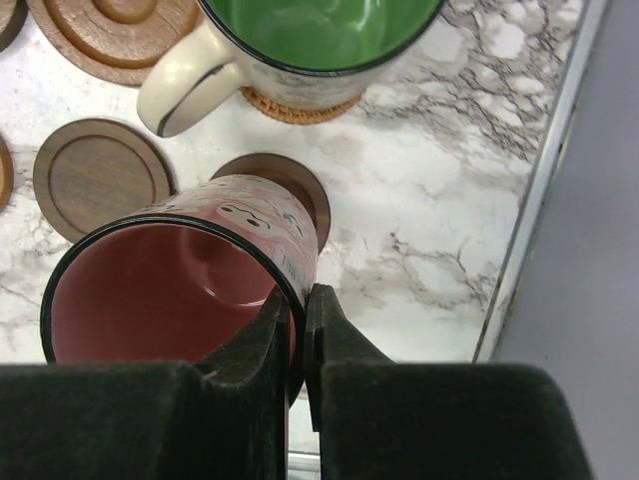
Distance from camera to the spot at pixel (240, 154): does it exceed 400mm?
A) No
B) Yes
A
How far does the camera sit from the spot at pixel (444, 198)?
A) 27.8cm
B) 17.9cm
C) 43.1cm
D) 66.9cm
A
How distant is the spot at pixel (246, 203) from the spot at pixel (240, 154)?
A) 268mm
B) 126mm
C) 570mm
B
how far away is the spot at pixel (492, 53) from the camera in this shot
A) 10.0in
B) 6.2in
A
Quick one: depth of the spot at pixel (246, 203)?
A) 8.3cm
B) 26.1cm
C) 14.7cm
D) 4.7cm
C
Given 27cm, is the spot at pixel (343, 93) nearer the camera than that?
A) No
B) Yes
B
